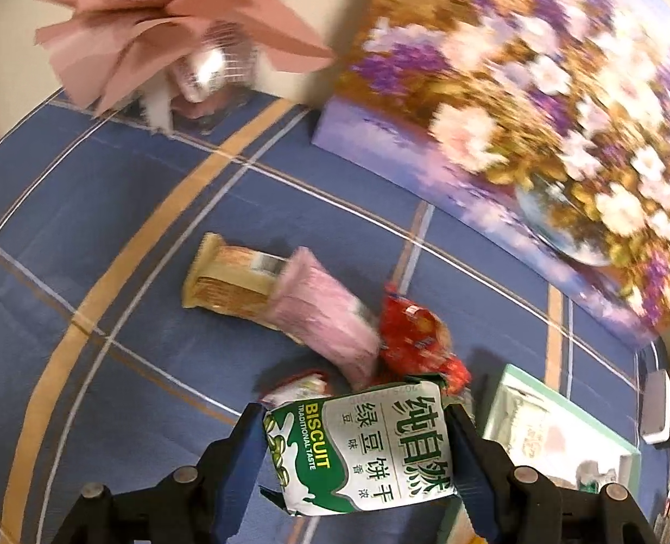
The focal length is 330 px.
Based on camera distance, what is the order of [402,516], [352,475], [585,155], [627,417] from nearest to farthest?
[352,475]
[402,516]
[585,155]
[627,417]

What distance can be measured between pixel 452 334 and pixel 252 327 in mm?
169

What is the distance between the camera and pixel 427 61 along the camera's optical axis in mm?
277

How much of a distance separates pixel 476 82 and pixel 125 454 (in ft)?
1.383

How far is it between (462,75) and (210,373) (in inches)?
13.51

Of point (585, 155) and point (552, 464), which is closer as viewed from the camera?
point (552, 464)

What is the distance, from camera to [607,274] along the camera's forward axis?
32.5cm

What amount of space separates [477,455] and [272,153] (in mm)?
330

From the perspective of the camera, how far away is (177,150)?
30.1 centimetres

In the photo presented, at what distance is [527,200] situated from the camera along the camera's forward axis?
0.323m

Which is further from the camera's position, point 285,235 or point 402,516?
point 285,235

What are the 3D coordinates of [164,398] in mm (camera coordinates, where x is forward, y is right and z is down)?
(180, -110, 76)

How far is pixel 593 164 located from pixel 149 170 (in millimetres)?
451

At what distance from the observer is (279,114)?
38.0 cm

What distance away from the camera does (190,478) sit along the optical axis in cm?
6.5

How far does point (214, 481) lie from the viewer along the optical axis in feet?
0.215

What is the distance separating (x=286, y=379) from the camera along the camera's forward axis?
21.2 centimetres

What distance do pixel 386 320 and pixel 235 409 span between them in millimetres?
118

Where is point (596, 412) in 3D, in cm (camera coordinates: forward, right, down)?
(28.6, 32.3, 15.9)

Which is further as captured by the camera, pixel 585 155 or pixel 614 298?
pixel 614 298

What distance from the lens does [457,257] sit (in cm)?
33.4

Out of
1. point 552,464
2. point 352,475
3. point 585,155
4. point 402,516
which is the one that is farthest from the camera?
point 585,155

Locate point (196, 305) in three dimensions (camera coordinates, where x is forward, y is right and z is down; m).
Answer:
(0.217, -0.096, 0.021)
